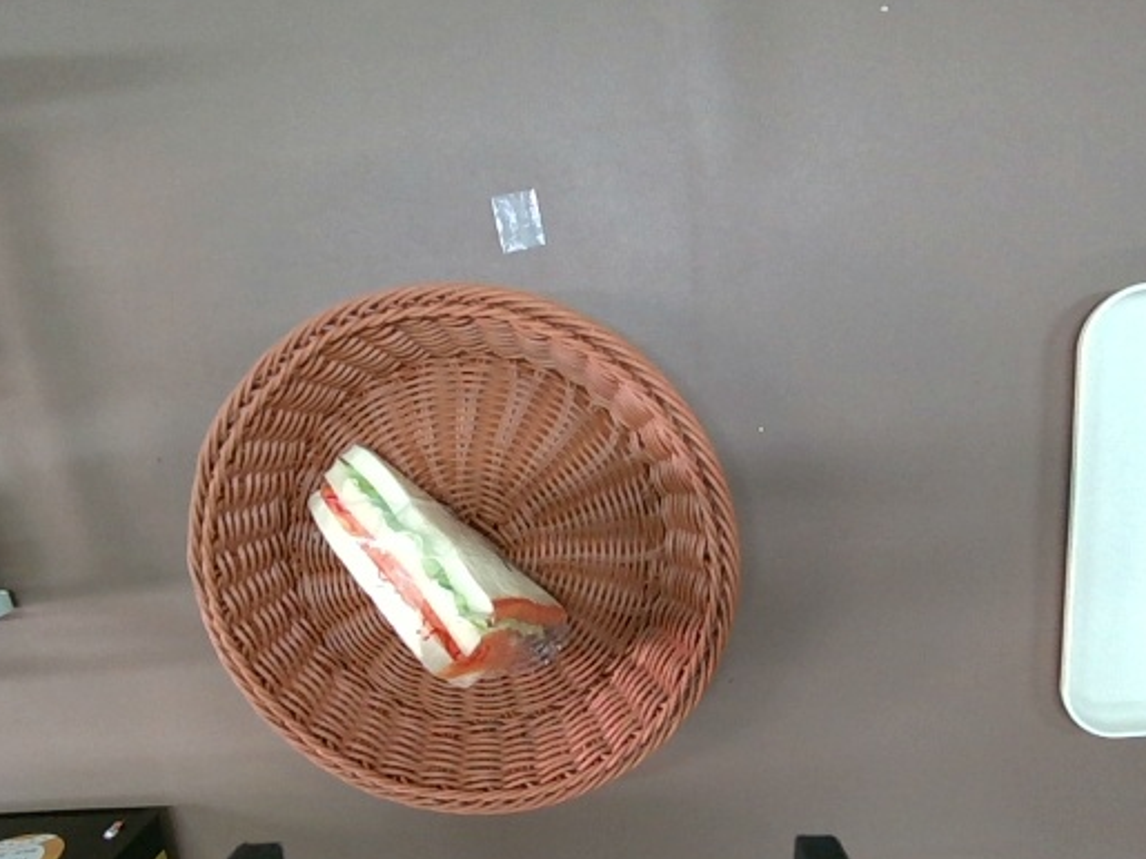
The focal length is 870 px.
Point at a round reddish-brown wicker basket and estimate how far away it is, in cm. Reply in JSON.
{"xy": [495, 395], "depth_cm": 48.1}
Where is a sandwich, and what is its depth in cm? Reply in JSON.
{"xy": [475, 621], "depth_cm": 39.5}
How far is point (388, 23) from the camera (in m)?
0.452
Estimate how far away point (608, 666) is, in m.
0.517
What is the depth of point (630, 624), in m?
0.508
